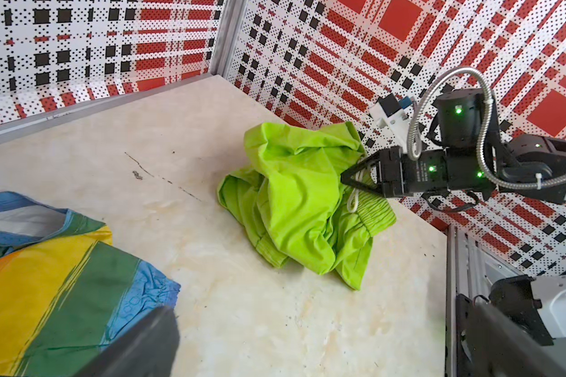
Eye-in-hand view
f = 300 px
**Sideways distance, fingertips to the rainbow-striped cloth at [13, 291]?**
left by 27.9 cm

**Give the along-axis distance from the fingertip plane to the rainbow-striped cloth.**
~13.5 cm

